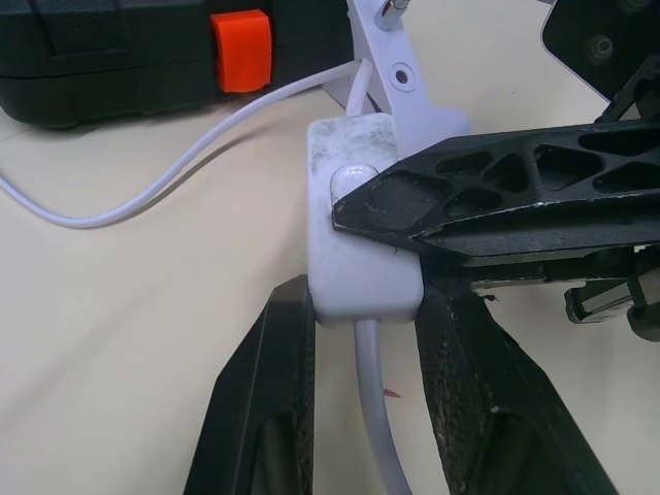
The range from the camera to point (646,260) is 3.5 in.
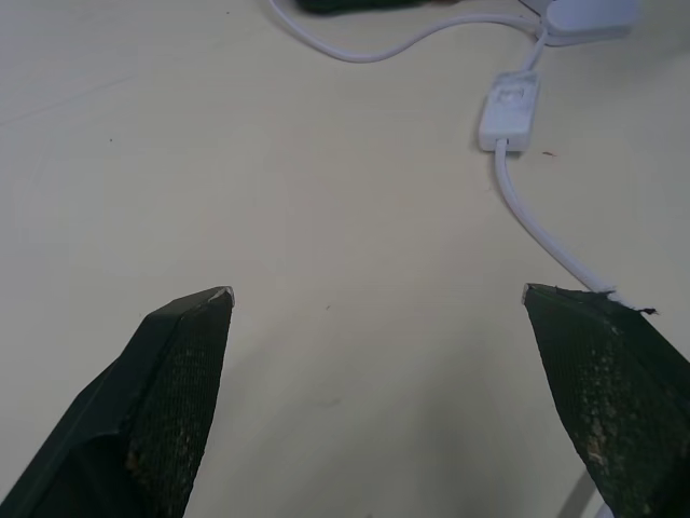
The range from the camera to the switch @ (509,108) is 8.6 in.
